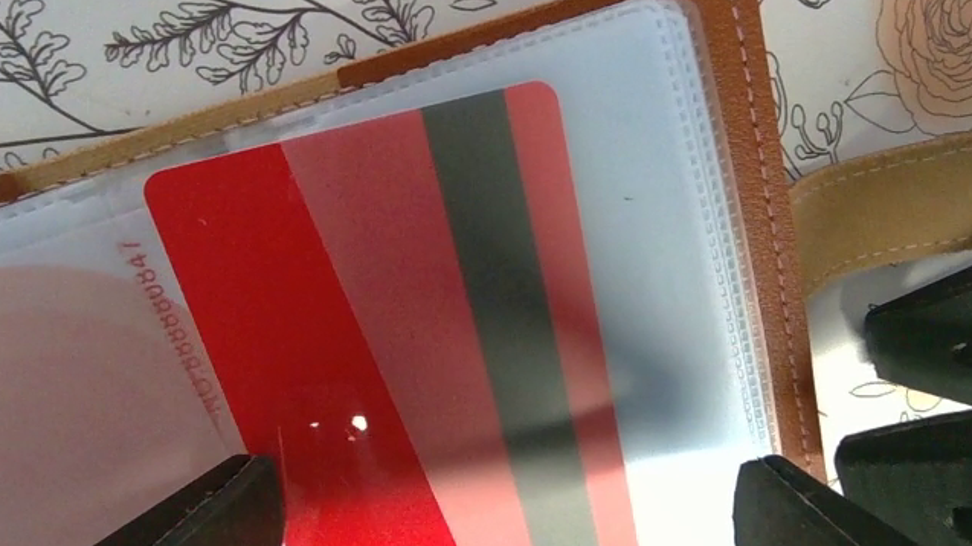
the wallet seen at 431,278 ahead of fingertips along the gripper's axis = 0.3 in
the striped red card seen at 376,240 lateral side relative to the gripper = Left
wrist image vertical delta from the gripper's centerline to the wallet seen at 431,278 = Up 1.2 in
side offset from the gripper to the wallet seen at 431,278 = Left 0.4 in
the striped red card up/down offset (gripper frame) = Up 1.4 in
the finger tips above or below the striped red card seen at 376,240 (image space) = Below
